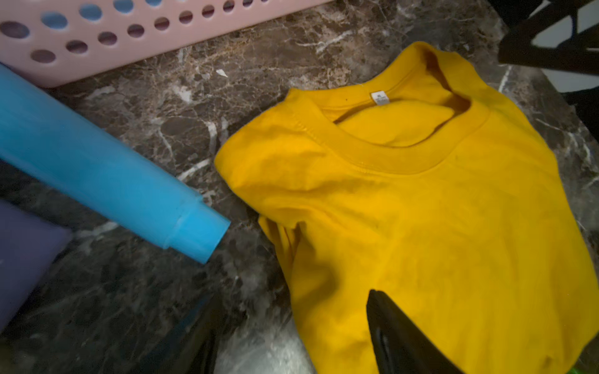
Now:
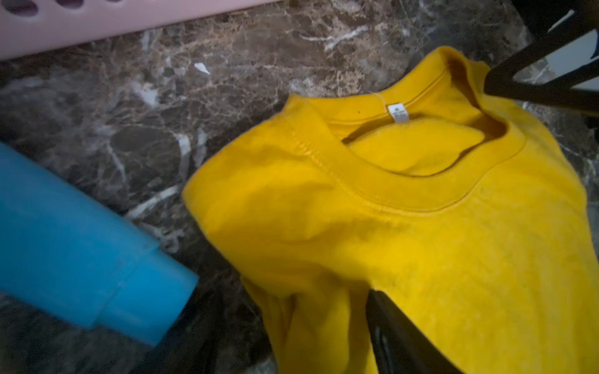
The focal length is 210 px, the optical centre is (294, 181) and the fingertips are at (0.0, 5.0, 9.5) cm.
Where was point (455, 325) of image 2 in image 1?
[434, 265]
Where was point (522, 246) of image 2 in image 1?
[495, 204]
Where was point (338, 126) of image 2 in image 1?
[329, 111]
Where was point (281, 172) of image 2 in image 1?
[285, 143]
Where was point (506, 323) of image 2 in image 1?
[481, 266]
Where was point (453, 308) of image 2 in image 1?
[432, 252]
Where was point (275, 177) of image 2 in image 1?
[280, 146]
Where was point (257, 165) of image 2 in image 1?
[266, 138]
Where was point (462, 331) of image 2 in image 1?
[441, 270]
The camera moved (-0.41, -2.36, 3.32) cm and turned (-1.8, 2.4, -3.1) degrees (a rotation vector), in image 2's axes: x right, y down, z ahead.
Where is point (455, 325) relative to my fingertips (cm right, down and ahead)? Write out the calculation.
In image 1: (434, 265)
Lens distortion: small
Without the rotation = (434, 265) rotated by (1.8, -2.4, 3.1) degrees = (416, 262)
Shift in y = 262 - 325 = -63 px
Pixels from centre = 262 - 181 = 81 px
Depth = (focal length * move down - pixels from centre * move ahead) / shift = (210 * (-2.36) - 81 * 3.32) / (-63) = (-495.6 - 268.92) / (-63) = -764.52 / (-63) = 12.1 cm
Right of the camera: about 9.3 cm
Down from the camera: about 7.8 cm
Offset = (right, down, depth) - fingertips = (9.3, 7.8, 12.1) - (0.0, 5.0, 9.5) = (9.3, 2.8, 2.6) cm
Would the fingertips close on that exact spot? no
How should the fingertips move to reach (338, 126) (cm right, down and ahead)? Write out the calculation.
In image 1: (329, 111)
Lens distortion: small, but non-square pixels can throw off triangulation
Depth by eye: about 12.9 cm
Right of the camera: about 2.7 cm
Down from the camera: about -3.2 cm
Offset = (right, down, depth) - fingertips = (2.7, -3.2, 12.9) - (0.0, 5.0, 9.5) = (2.7, -8.2, 3.4) cm
Would the fingertips close on that exact spot? no
